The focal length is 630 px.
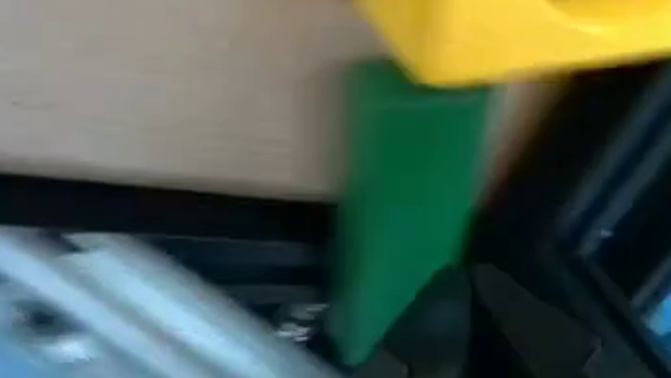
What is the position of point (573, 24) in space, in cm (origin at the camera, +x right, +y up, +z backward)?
(3.5, 2.5, -9.0)

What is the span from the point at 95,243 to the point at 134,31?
0.118ft

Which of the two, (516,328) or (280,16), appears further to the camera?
(280,16)

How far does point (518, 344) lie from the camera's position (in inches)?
2.92

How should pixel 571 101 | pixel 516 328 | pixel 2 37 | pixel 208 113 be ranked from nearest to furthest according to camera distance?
pixel 516 328
pixel 2 37
pixel 208 113
pixel 571 101

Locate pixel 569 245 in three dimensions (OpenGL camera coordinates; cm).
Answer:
(5.4, -1.3, -14.0)

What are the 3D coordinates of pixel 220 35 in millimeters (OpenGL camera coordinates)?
(-19, 26, -108)

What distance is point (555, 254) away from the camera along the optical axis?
137mm

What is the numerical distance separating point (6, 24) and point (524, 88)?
9.7 centimetres

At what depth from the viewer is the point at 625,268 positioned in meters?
0.161

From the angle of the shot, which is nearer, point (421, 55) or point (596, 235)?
point (421, 55)

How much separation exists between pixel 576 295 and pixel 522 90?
4.6 cm

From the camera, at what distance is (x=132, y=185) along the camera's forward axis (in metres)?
0.121

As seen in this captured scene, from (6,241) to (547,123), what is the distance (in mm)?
112

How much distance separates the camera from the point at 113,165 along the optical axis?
0.120 meters

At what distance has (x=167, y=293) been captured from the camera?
0.113m

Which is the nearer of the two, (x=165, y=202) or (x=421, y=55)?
(x=421, y=55)

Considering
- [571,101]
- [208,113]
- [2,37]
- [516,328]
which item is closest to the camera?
[516,328]

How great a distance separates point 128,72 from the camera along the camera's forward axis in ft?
0.353

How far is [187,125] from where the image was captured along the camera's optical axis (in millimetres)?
119

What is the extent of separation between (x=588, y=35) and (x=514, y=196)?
0.059 metres

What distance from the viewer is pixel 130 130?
0.116m
